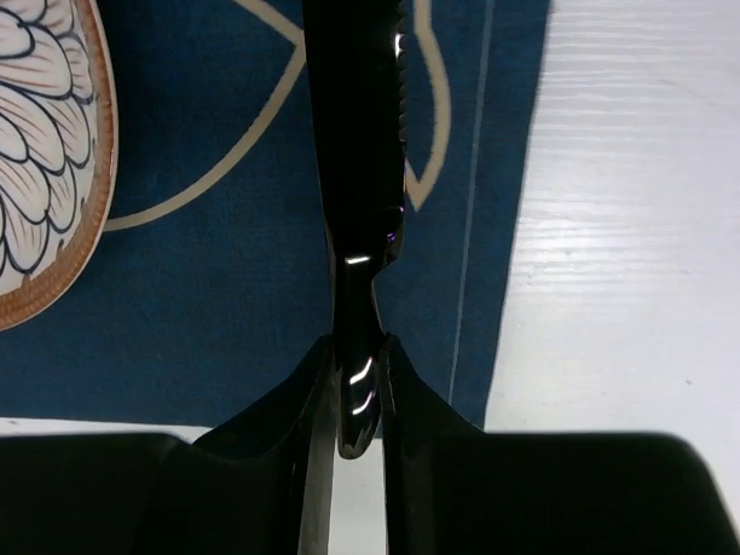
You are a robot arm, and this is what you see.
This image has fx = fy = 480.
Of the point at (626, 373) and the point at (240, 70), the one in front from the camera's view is the point at (240, 70).
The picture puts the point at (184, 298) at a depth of 20.3 cm.
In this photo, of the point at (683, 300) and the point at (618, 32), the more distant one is the point at (683, 300).
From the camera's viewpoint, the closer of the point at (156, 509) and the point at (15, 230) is the point at (156, 509).
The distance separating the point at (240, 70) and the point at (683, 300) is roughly 18.9 cm.
